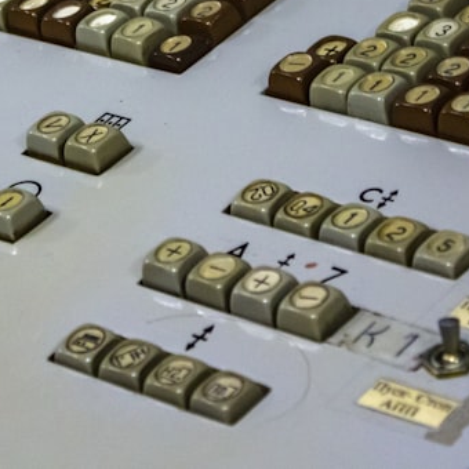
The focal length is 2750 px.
**Can you tell how far the control panel label at pixel x=408, y=403 is from the camera? Answer in a sentence.**
Relative to the camera, the control panel label at pixel x=408, y=403 sits at a depth of 86.7 cm.

